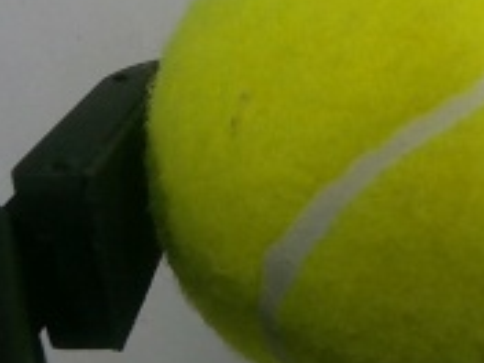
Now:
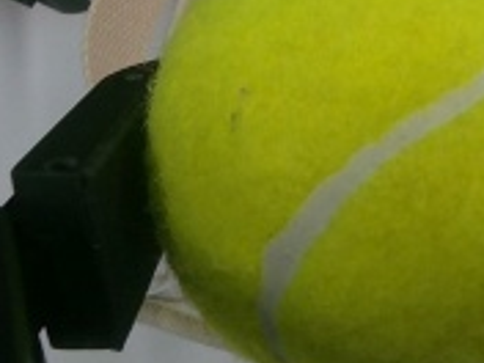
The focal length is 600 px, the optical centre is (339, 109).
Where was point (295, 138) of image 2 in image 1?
moved
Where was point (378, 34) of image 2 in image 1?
moved
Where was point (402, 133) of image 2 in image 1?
moved
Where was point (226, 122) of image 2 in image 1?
moved
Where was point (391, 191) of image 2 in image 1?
moved
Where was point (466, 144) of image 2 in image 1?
moved
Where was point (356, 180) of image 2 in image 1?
moved
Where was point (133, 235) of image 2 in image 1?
on the gripper
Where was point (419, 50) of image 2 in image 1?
moved
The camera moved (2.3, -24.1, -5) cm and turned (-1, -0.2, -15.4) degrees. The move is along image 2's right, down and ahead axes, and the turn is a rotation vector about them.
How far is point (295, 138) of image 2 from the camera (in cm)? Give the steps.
Match in image 1: it moved, so can't triangulate
Depth by eye ≈ 6.6 cm
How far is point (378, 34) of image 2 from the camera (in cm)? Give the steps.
Match in image 1: it moved, so can't triangulate
Depth by eye ≈ 6.8 cm
